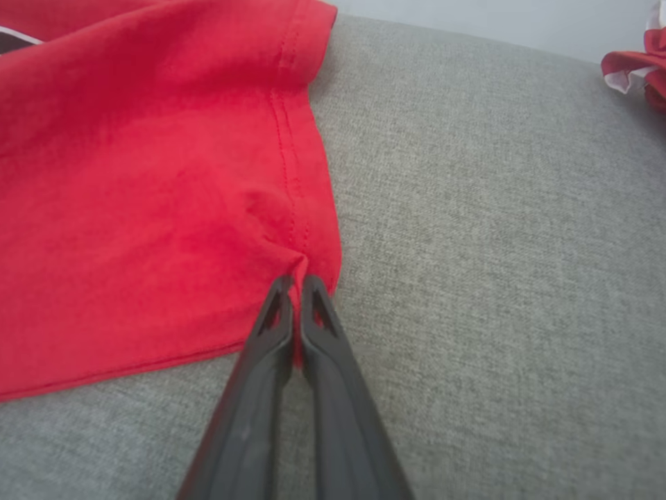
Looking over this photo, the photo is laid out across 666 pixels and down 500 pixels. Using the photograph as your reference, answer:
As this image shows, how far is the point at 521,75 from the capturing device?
17.9 centimetres

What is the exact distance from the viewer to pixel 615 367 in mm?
97

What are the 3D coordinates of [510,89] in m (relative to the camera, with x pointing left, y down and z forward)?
(-0.086, -0.078, 0.169)

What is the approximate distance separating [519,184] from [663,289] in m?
0.056

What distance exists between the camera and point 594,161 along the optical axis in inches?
5.67

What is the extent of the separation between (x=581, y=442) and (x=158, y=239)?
0.412ft

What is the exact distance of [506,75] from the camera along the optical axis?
0.581ft

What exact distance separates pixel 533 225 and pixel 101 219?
14.2cm

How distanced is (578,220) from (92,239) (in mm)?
162

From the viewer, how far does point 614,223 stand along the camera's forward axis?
12.6cm

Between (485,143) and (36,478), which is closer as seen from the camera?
(36,478)

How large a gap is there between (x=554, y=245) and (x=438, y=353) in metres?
0.059

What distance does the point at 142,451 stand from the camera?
0.072 meters

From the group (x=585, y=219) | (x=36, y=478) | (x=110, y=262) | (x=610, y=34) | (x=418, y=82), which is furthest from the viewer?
(x=610, y=34)

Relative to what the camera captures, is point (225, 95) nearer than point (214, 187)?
No

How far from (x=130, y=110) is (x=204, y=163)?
40mm

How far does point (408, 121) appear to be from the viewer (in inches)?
5.58

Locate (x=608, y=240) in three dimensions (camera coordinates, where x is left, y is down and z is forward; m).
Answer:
(-0.095, -0.003, 0.121)

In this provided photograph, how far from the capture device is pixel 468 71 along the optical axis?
0.571 ft

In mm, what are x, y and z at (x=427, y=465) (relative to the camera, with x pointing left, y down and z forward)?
(-22, 50, 80)

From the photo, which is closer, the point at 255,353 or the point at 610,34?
the point at 255,353

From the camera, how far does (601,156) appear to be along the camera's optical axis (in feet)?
0.482

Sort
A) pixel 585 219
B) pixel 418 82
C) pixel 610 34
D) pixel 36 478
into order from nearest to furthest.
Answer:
pixel 36 478 < pixel 585 219 < pixel 418 82 < pixel 610 34
